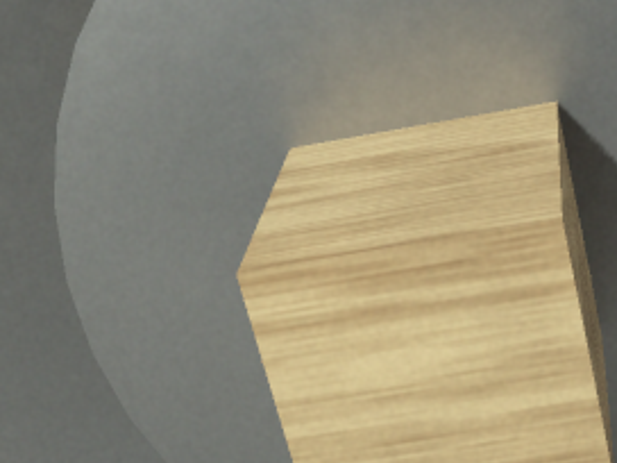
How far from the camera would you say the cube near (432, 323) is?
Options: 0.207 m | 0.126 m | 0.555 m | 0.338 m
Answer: 0.126 m
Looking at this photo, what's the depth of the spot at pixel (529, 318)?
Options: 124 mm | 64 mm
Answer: 124 mm
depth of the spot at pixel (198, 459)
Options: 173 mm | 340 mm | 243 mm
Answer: 173 mm
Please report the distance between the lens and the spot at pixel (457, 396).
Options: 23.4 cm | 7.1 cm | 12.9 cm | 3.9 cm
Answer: 12.9 cm
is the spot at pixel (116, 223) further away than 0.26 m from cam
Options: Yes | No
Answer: No
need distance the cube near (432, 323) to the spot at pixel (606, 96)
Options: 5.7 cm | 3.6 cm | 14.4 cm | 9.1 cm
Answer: 3.6 cm
